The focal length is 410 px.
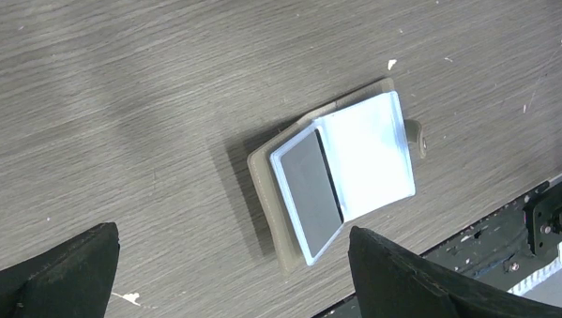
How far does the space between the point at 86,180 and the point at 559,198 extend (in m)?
0.505

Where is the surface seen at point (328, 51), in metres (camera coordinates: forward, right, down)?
(0.325, 0.036, -0.083)

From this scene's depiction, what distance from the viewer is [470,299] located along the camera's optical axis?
80 mm

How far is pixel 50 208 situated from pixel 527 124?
464 millimetres

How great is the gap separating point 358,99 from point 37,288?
11.64 inches

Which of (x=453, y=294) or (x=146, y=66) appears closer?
(x=453, y=294)

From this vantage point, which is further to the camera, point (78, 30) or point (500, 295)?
point (78, 30)

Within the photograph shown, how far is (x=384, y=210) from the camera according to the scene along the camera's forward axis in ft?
1.261

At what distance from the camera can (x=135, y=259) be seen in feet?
0.919

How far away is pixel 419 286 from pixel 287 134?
0.698 ft

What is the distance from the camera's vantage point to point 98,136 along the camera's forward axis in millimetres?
255

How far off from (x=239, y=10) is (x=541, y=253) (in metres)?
0.456

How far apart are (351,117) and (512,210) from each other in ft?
0.862

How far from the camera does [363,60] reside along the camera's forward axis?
342mm

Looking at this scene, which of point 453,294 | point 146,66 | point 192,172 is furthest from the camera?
point 192,172

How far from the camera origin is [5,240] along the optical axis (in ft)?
0.779

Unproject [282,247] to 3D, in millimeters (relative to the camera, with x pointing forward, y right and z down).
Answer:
(302, 1, 66)

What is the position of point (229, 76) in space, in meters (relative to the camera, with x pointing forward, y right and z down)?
(0.290, -0.037, -0.059)

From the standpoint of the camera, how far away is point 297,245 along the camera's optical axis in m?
0.310

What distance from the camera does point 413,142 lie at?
38.1cm

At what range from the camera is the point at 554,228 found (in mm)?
499

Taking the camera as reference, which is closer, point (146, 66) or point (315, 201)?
point (146, 66)

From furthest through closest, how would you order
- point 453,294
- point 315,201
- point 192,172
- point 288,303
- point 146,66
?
point 288,303
point 315,201
point 192,172
point 146,66
point 453,294
